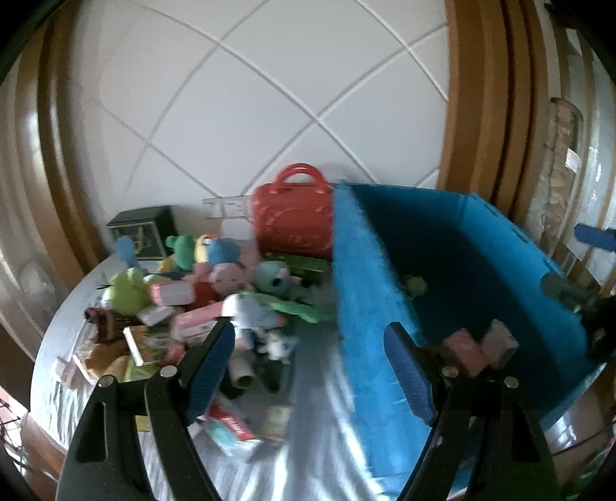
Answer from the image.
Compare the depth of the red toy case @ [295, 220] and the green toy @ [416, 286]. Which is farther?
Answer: I'd go with the red toy case.
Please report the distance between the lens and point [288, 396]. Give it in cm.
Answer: Roughly 41.3 cm.
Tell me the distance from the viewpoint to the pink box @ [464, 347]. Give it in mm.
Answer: That's 400 mm.
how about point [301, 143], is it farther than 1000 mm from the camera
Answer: No
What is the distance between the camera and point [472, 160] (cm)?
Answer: The camera is 62.7 cm from point [472, 160].
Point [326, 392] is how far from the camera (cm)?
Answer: 42.2 cm from the camera.
